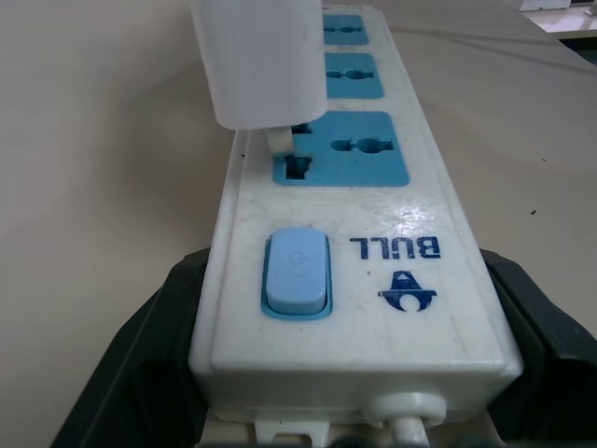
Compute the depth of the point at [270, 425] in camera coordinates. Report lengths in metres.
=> 0.076 m
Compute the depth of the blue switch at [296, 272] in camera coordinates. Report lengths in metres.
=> 0.067 m
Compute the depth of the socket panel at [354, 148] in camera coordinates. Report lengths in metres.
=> 0.096 m
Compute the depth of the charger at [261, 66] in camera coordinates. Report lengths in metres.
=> 0.066 m
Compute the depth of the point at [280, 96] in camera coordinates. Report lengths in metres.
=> 0.072 m
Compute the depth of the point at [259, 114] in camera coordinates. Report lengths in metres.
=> 0.075 m
